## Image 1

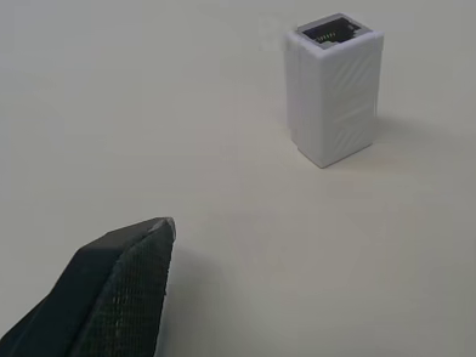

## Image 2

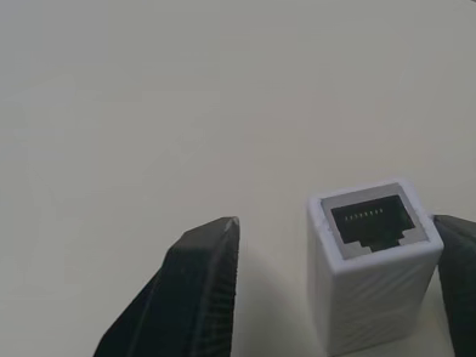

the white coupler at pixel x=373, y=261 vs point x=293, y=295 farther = Point x=293, y=295
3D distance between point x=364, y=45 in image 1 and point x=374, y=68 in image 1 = 0.8cm
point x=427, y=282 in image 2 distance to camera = 8.5cm
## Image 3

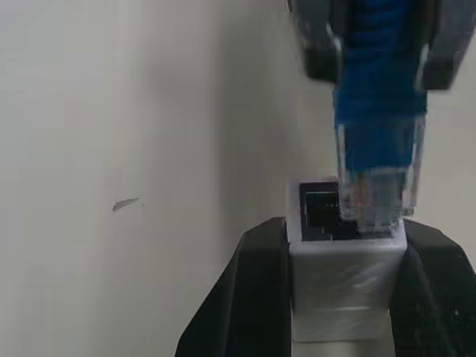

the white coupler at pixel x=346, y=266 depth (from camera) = 7.9cm
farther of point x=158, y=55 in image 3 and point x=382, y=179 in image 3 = Point x=158, y=55 in image 3
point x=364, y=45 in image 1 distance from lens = 10.9cm
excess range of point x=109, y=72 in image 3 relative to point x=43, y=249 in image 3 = 3.4cm
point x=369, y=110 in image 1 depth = 12.2cm
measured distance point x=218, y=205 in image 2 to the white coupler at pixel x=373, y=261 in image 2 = 5.5cm
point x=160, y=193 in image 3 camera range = 12.4cm
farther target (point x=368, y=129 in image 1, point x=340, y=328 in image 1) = Point x=368, y=129 in image 1
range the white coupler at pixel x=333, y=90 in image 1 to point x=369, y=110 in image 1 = 1.6cm
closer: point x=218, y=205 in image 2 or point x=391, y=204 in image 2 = Point x=391, y=204 in image 2
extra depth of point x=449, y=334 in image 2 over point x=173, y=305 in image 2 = 2.3cm
